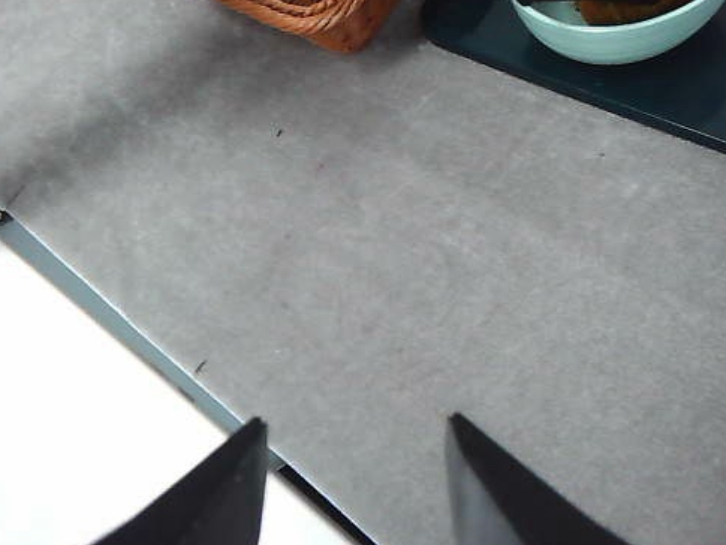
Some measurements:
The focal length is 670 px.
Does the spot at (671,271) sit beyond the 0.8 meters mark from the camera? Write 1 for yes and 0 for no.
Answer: 0
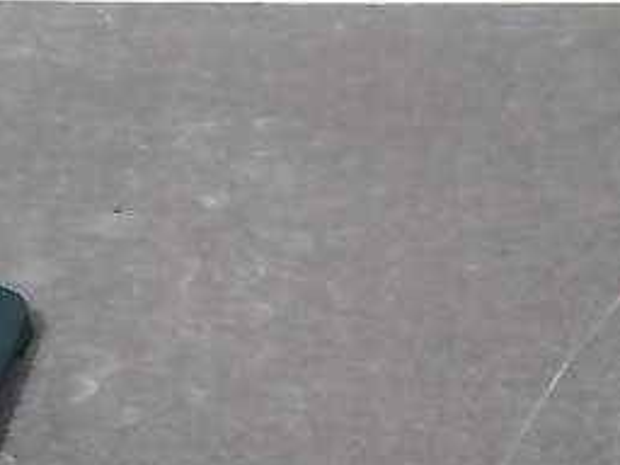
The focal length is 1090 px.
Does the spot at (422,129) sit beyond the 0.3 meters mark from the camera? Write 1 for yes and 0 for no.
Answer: 1
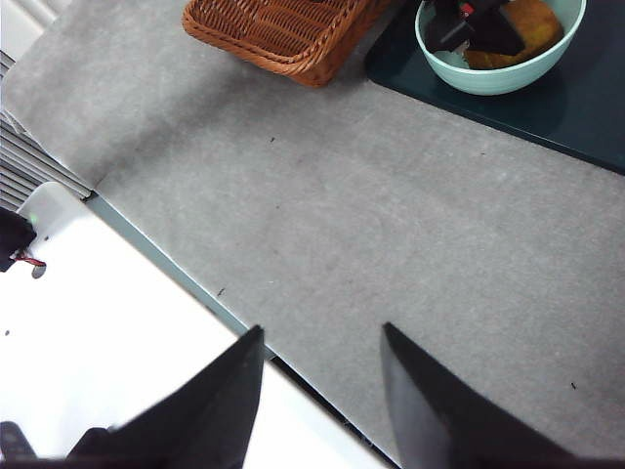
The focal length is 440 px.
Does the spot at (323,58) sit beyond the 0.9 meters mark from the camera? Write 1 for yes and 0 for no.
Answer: 0
